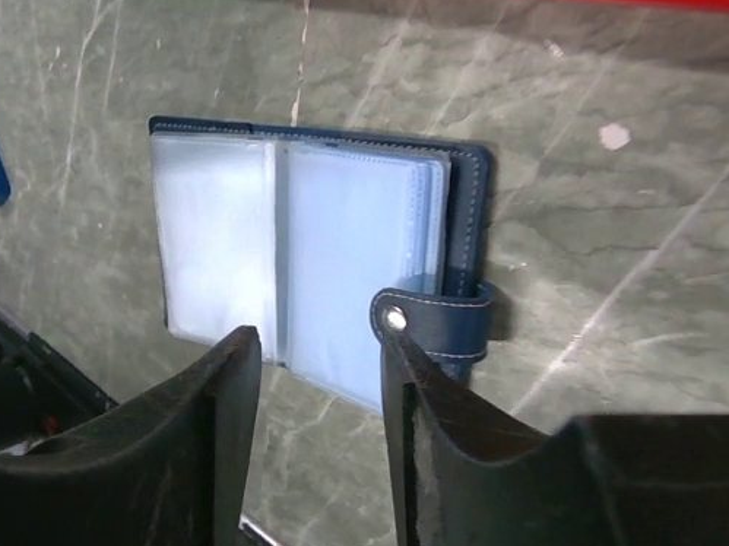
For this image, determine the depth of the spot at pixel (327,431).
25.0 cm
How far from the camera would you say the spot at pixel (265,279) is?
24.1 cm
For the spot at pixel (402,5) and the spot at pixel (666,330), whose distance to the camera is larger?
The spot at pixel (402,5)
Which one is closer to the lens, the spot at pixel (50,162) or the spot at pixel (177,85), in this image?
The spot at pixel (177,85)
